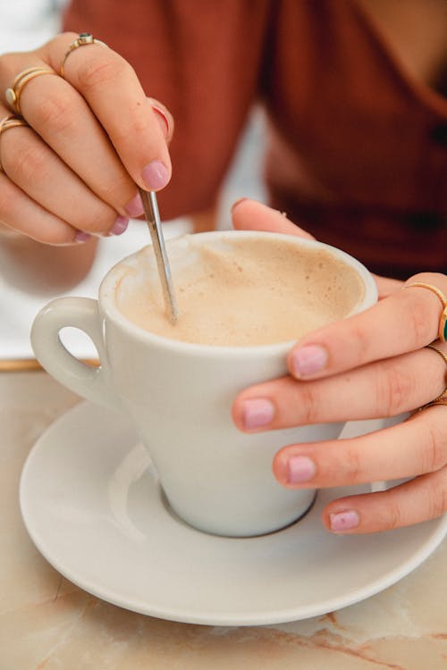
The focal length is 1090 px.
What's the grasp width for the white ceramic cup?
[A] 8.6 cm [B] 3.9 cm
A
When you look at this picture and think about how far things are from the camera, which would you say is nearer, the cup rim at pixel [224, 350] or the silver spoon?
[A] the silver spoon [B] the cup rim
B
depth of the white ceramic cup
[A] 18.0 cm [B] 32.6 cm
B
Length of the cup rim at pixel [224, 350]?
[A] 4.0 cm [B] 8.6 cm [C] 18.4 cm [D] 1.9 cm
B
